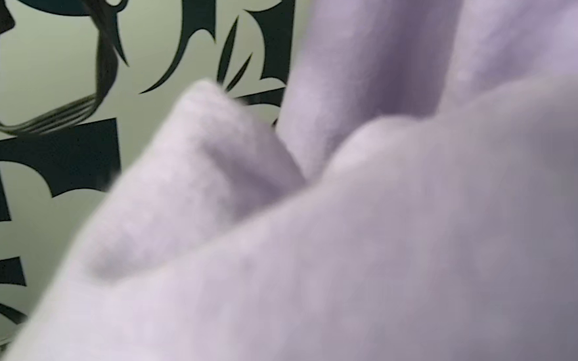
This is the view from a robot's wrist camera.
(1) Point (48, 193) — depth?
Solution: 0.661 meters
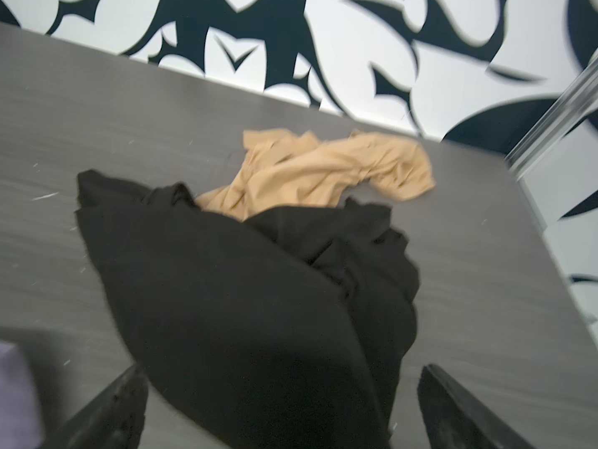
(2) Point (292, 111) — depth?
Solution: 0.521 meters
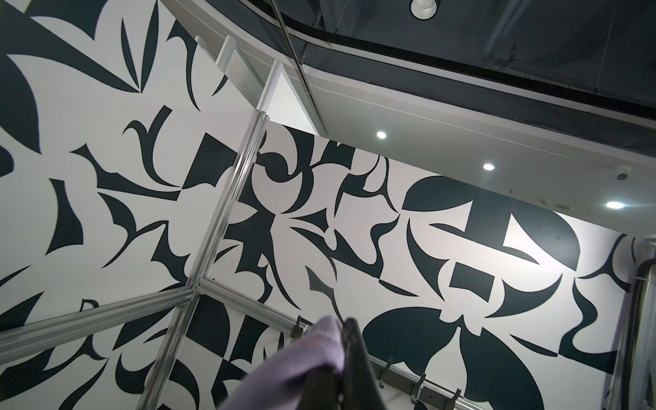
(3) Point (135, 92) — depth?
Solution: 0.414 meters
